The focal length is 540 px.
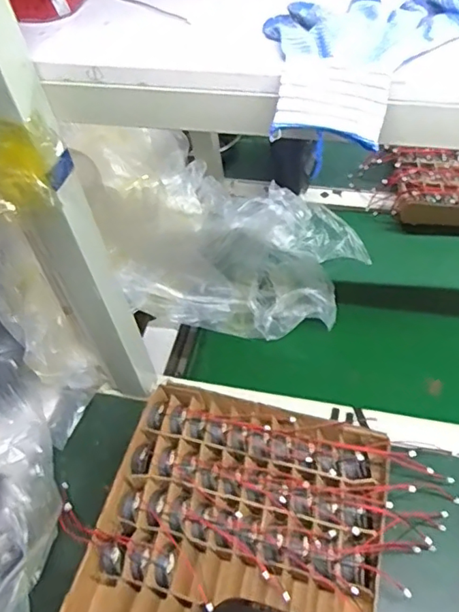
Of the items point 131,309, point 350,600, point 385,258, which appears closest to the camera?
point 350,600

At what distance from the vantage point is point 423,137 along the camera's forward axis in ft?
1.32

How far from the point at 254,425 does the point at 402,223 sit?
18.88 inches

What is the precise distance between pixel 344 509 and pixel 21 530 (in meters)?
0.36

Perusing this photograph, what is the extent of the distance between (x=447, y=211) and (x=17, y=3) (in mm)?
744

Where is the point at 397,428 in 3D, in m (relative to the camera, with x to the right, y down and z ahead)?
(0.221, 0.156, 0.724)

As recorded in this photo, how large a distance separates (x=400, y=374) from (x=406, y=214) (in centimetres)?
30.4

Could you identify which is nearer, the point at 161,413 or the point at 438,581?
the point at 438,581

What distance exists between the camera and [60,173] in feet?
1.53

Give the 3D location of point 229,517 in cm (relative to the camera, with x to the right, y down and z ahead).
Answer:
(0.2, 23.9, 65.6)

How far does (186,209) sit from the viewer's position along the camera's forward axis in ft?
3.08

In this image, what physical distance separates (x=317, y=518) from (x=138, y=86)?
0.51 meters

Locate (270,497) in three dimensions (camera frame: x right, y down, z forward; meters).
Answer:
(0.050, 0.220, 0.660)

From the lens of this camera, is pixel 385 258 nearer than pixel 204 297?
No

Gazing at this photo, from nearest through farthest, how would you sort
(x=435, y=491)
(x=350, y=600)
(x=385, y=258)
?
(x=350, y=600) → (x=435, y=491) → (x=385, y=258)

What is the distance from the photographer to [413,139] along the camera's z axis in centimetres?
40.3

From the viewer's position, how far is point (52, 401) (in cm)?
80.4

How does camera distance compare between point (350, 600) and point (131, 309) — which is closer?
point (350, 600)

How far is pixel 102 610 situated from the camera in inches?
26.14

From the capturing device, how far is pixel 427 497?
68.5 cm

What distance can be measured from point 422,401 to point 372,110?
0.53m

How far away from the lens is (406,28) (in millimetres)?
390

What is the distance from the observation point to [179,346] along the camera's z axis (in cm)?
94.0
